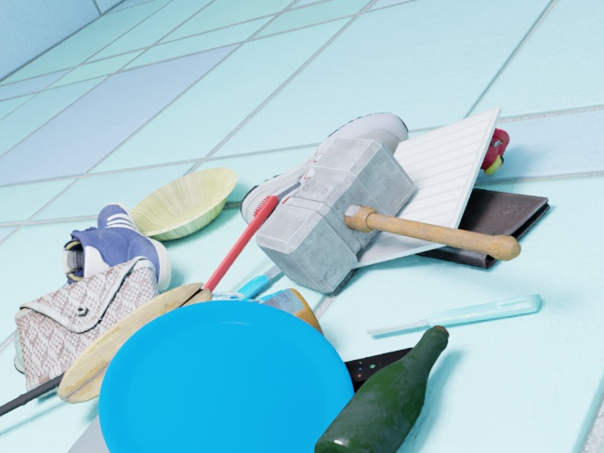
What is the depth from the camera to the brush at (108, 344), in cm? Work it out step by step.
Edges: (60, 399), (195, 283)
Physical size across the line of sight ≈ 19.1 cm
Apparent size = √((195 - 60)² + (399 - 283)²) = 178 px
Focal length ≈ 850 px
Distance = focal length × physical size / apparent size = 850 × 19.1 / 178 = 91.2 cm
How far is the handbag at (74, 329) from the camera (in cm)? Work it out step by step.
Edges: (15, 352), (156, 284)
Physical size across the line of sight ≈ 18.5 cm
Apparent size = √((156 - 15)² + (352 - 284)²) = 157 px
Distance = focal length × physical size / apparent size = 850 × 18.5 / 157 = 100.2 cm
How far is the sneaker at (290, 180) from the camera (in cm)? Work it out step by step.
Edges: (241, 201), (404, 123)
Physical size across the line of sight ≈ 22.6 cm
Apparent size = √((404 - 241)² + (201 - 123)²) = 181 px
Distance = focal length × physical size / apparent size = 850 × 22.6 / 181 = 106.1 cm
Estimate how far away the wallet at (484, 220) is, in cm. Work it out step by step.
Edges: (419, 254), (547, 199)
Physical size across the line of sight ≈ 14.8 cm
Apparent size = √((547 - 419)² + (254 - 199)²) = 139 px
Distance = focal length × physical size / apparent size = 850 × 14.8 / 139 = 90.5 cm
